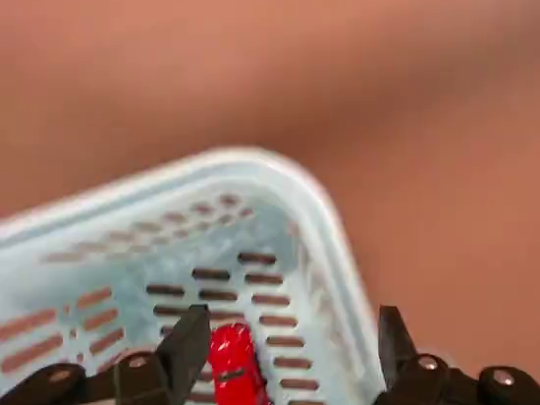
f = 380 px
end effector approach offset of the red toy car (centimeters): 16.2
lateral and vertical gripper move to the red toy car (centimeters; use signs: + is left and down): (6.0, 15.5)
lateral correction for the basket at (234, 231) (centimeters; positive means left): 7.6
fingertips to the basket along approach axis (centimeters): 21.7
